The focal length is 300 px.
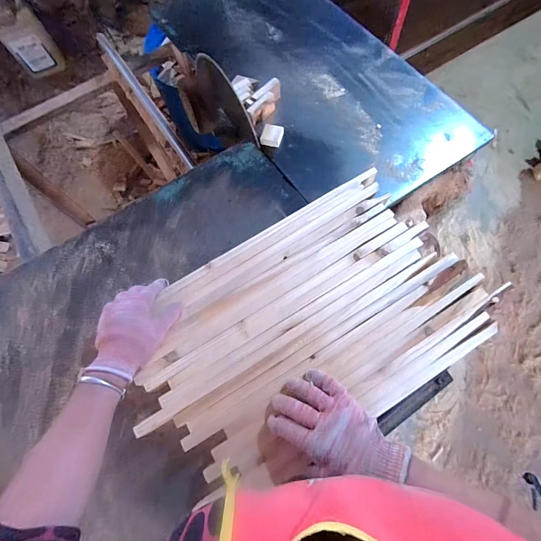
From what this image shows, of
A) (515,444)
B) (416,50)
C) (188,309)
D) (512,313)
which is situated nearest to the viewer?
(188,309)

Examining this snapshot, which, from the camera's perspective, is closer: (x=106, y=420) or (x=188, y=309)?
(x=106, y=420)

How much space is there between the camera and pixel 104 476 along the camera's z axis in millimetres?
442

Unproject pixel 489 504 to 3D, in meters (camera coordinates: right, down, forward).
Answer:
(0.228, 0.244, 0.313)

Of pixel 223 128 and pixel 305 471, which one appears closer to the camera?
pixel 305 471

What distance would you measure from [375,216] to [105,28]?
2143mm

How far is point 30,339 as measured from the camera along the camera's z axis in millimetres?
530

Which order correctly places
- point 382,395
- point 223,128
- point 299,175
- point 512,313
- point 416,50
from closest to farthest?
point 382,395, point 299,175, point 223,128, point 512,313, point 416,50

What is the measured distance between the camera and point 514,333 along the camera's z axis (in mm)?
1377

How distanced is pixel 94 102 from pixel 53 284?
68.59 inches

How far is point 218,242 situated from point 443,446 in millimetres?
1263

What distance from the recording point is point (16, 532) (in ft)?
0.883

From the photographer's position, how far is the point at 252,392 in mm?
449

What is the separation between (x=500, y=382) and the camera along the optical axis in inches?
50.72

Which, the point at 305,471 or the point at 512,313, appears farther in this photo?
the point at 512,313

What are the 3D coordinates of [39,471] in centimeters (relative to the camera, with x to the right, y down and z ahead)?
(-23.6, 20.5, 30.8)

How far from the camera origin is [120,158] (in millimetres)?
1748

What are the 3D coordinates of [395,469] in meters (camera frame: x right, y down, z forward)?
(0.150, 0.238, 0.361)

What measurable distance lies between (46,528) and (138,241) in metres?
0.426

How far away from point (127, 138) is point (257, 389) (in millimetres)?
1708

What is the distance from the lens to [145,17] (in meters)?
1.814

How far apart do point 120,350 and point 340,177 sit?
50.7 cm

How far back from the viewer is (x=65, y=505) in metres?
0.315
